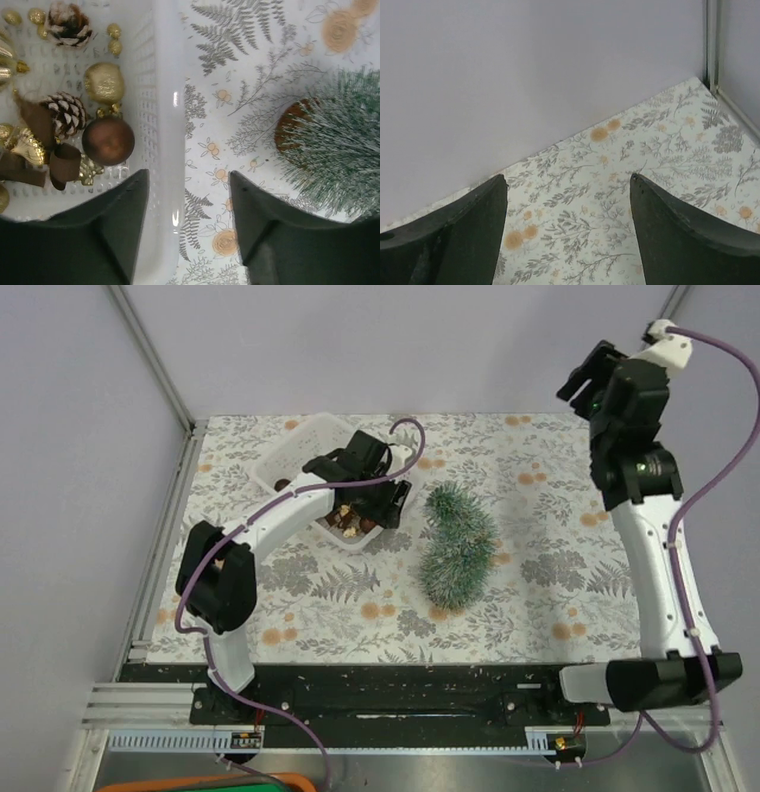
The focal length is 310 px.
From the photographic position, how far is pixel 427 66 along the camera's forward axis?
476 millimetres

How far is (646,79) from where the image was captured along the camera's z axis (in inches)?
25.49

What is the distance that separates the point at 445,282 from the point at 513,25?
0.448 m

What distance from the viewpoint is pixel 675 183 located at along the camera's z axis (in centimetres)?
56.9

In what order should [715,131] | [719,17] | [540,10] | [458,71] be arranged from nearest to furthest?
1. [540,10]
2. [458,71]
3. [719,17]
4. [715,131]

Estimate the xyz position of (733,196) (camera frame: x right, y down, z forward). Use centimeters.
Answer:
(28.2, 9.3, 52.2)

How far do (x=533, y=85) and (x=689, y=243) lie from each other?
52.0 centimetres

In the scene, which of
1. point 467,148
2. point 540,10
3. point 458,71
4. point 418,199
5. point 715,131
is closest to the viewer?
point 540,10

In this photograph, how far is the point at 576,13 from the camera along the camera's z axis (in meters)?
0.482

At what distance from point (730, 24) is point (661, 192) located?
528mm

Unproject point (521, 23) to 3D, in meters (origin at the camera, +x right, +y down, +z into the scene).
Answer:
(-0.075, -0.184, 0.467)

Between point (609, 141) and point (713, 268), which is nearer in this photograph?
point (713, 268)

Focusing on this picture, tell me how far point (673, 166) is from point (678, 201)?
0.512 metres

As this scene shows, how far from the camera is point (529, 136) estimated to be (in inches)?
26.64

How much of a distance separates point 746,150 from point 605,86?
29.1 cm

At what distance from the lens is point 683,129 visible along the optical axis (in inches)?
24.42

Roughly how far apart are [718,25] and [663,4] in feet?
0.393

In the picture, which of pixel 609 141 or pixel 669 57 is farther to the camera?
pixel 609 141

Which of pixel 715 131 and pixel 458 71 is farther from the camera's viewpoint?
pixel 715 131

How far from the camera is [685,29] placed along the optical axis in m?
0.573

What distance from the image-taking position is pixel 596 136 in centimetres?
68.9

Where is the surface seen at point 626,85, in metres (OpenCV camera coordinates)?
(0.119, -0.120, 0.642)

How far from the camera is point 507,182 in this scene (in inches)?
27.96
